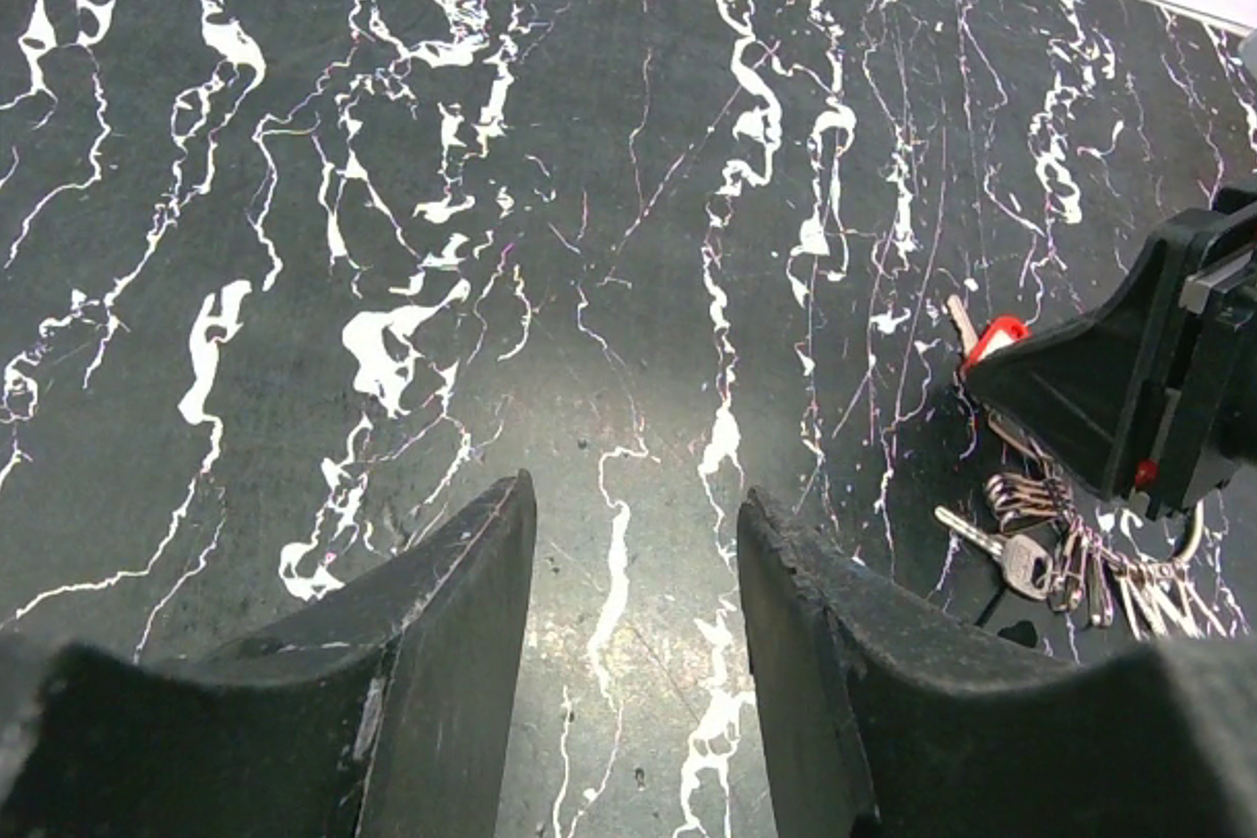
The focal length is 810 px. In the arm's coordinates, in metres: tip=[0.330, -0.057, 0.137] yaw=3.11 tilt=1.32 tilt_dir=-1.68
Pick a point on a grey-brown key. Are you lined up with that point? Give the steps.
Grey-brown key: at (1020, 556)
Spot straight below the gripper: (519, 613)
Offset right in the picture ≈ 0.195 m
Offset up in the picture ≈ 0.033 m
Picture right, in the arm's axes = (cos(yaw), sin(yaw)) = (cos(3.11), sin(3.11)) = (-1.000, 0.032)
Picture up, in the arm's axes = (-sin(yaw), cos(yaw)) = (-0.032, -1.000)
Move = offset right × picture right + offset up × picture up = 0.195 × (-1.000, 0.032) + 0.033 × (-0.032, -1.000) = (-0.196, -0.027) m
New position = tip + move = (0.330, -0.057) + (-0.196, -0.027) = (0.134, -0.084) m
Distance to move = √((-0.196)² + (-0.027)²) = 0.198 m
Lined up (within 0.02 m)? 0.198 ≥ 0.02, so no
